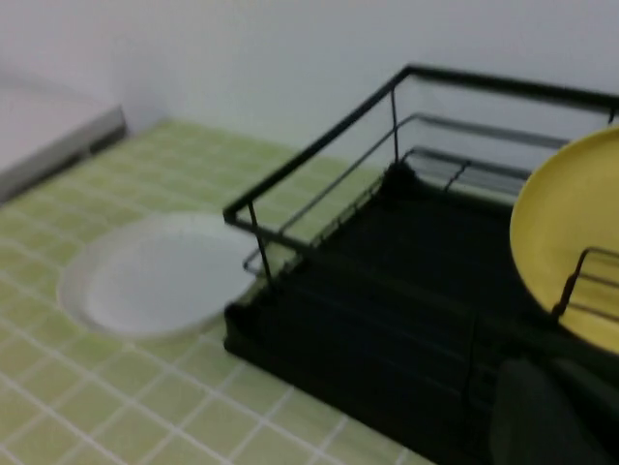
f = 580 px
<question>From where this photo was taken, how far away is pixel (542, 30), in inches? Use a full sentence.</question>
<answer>The z-distance from the camera to pixel (542, 30) is 18.4 inches.</answer>
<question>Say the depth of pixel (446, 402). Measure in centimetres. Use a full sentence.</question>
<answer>From the viewpoint of this photo, pixel (446, 402) is 39.6 centimetres away.</answer>
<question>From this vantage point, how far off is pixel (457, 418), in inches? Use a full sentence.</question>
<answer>Pixel (457, 418) sits 15.1 inches from the camera.</answer>
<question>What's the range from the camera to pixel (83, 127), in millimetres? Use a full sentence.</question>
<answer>Pixel (83, 127) appears at a camera distance of 797 millimetres.</answer>
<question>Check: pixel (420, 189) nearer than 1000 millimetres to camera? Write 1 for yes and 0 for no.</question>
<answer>1</answer>
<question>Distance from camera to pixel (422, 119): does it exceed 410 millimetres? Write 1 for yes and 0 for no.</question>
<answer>1</answer>
